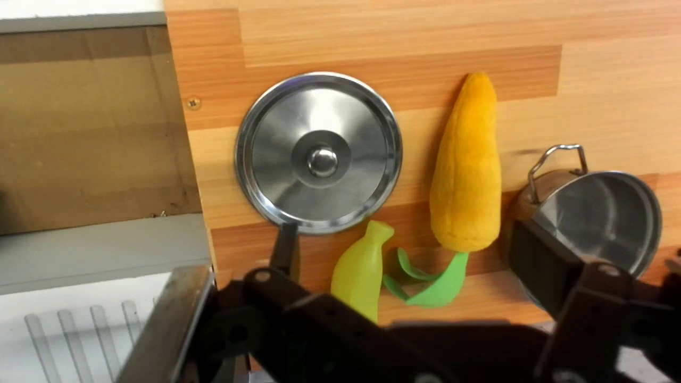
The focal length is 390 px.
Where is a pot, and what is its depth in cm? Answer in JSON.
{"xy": [603, 213], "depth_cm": 24.5}
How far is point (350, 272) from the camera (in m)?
0.244
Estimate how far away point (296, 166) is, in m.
0.233
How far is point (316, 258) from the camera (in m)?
0.257
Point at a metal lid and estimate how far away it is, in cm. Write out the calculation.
Location: (321, 159)
Edges: (235, 153), (401, 153)
Size in pixels = 401 − 235 = 166 px
Actual size ≈ 9.9 cm
Depth = focal length × actual size ÷ size in pixels = 390 × 9.9 ÷ 166 = 23.3 cm
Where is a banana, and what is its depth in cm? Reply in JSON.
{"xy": [357, 269], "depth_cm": 24.2}
